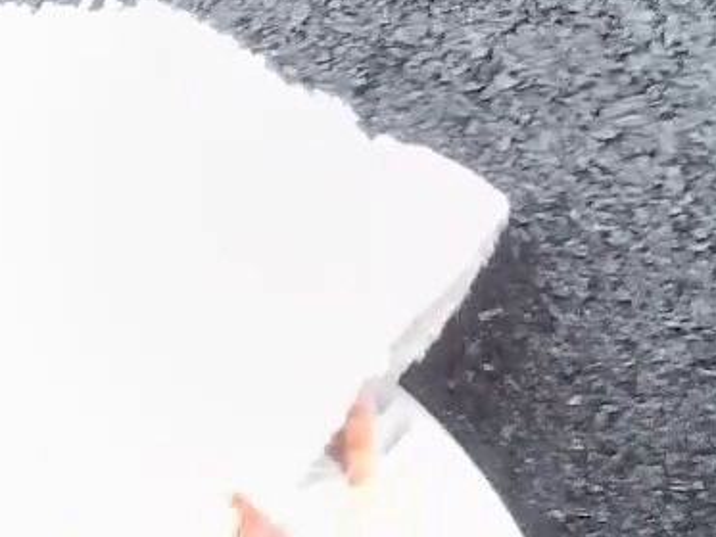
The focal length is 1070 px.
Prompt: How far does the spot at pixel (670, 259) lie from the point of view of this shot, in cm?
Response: 9.9 cm

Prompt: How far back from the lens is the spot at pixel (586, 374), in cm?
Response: 10.3 cm

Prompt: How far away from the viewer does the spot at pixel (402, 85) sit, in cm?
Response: 11.4 cm

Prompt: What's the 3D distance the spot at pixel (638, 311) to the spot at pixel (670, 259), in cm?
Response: 0.6 cm

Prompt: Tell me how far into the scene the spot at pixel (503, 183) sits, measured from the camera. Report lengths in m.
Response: 0.108 m

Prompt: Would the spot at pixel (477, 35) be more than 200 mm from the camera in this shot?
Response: No

